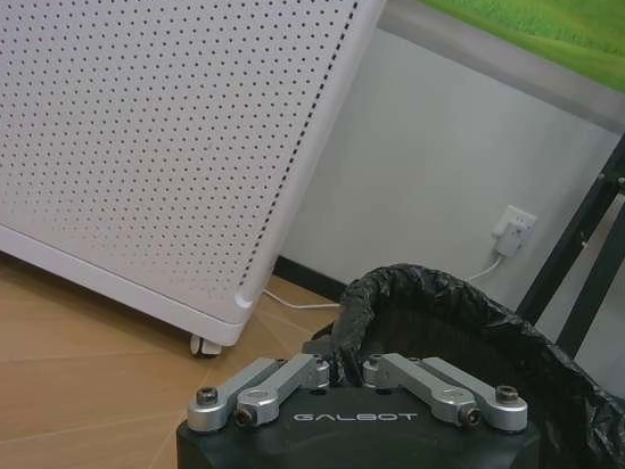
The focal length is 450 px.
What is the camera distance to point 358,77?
3.589ft

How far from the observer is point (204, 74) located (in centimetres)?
63.4

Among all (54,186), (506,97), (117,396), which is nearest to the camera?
(117,396)

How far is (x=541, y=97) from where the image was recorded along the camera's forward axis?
3.519ft

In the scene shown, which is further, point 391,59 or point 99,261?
point 391,59

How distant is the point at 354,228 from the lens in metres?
1.20

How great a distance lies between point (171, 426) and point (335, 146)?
76.9cm

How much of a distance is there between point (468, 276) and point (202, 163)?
81.2 cm

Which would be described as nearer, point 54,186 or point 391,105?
point 54,186

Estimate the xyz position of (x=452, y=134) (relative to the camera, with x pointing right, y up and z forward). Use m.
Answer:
(0.348, 0.247, 1.115)

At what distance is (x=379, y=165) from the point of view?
1.15 meters

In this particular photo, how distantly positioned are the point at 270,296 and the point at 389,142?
48.8 centimetres

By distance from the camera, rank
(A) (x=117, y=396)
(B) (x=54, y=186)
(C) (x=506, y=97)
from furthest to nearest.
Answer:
(C) (x=506, y=97) > (B) (x=54, y=186) > (A) (x=117, y=396)

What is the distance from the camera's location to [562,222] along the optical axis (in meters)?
1.13

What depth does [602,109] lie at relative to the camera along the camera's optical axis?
1064mm

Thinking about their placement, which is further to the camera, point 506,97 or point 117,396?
point 506,97

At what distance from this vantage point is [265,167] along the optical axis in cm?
65.6

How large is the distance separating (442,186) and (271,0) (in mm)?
692

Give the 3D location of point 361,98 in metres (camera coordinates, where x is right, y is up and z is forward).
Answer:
(0.121, 0.336, 1.117)

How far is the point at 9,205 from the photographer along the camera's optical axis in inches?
27.99

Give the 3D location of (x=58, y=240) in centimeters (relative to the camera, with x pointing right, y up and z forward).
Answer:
(-40.4, -1.0, 71.6)

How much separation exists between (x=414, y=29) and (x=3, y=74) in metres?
0.84

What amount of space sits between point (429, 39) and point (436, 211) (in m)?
0.42
